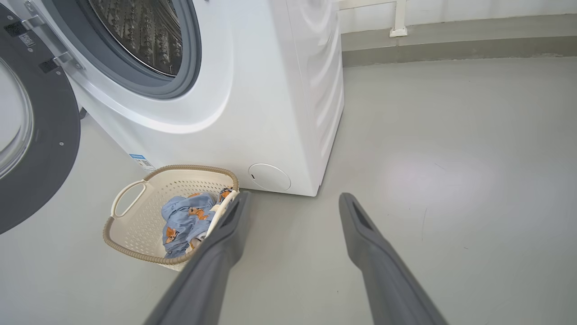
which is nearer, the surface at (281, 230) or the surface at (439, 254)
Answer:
The surface at (439, 254).
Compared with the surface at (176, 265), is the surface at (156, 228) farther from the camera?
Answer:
Yes.
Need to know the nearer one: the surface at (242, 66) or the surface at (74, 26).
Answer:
The surface at (242, 66).
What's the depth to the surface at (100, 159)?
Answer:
990 mm.
